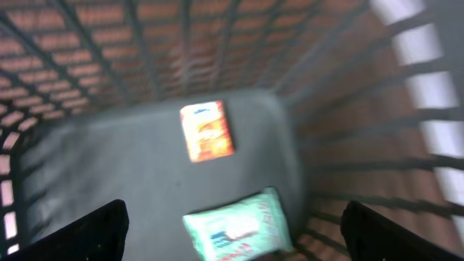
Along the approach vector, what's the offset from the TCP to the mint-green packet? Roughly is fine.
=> 144 millimetres.
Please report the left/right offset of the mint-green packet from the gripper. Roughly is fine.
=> Right: 8 millimetres.
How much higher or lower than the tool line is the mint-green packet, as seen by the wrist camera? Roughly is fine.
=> Down: 178 millimetres.
